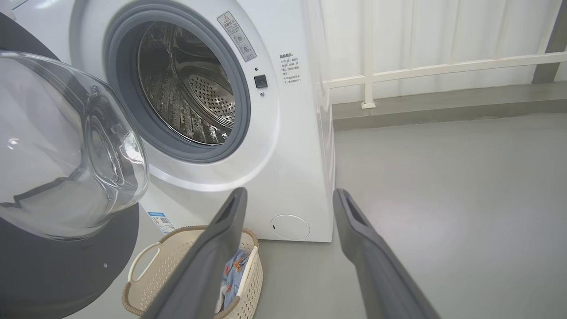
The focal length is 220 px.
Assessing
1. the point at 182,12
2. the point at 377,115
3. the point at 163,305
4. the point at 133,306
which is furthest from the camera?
the point at 377,115

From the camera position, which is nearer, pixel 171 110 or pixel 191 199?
pixel 191 199

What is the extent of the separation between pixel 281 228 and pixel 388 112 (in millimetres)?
893

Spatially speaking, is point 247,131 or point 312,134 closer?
point 312,134

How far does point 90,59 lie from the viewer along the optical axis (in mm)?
454

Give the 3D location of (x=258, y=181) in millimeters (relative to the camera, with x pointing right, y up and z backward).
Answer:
(-59, -12, -523)

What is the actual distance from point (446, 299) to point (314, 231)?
0.319 meters

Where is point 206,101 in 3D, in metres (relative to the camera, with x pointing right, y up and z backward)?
(-0.295, 0.292, -0.843)

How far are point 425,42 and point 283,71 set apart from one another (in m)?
1.091

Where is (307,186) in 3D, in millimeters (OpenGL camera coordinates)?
(56, -23, -499)

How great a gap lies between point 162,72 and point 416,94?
129.1cm

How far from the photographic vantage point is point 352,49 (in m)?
1.149

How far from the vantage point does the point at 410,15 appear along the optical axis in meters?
1.007

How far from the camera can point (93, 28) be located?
412mm

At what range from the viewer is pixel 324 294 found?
1.694ft

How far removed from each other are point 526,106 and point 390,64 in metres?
0.642

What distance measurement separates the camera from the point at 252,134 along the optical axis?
1.555 ft

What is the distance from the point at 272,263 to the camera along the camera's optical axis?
2.017 ft

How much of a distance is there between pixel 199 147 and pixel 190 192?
4.96 inches

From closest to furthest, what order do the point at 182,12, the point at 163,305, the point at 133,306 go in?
the point at 163,305 → the point at 182,12 → the point at 133,306

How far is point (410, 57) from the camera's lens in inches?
42.40

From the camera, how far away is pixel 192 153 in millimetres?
553
